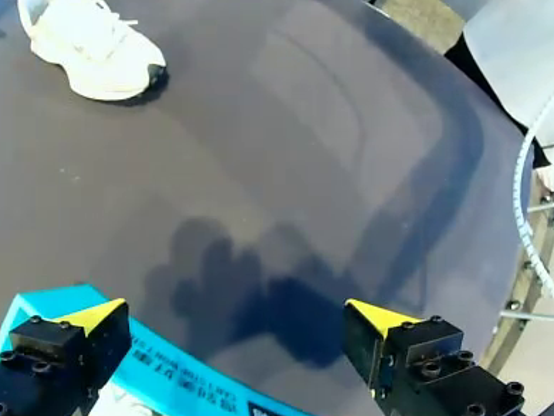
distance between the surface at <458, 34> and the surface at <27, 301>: 2454 mm
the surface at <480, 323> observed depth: 398 mm
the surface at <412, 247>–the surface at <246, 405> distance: 292 mm
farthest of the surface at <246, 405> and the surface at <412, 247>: The surface at <412, 247>
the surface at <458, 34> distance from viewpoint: 1598 mm
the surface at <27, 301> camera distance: 171 mm
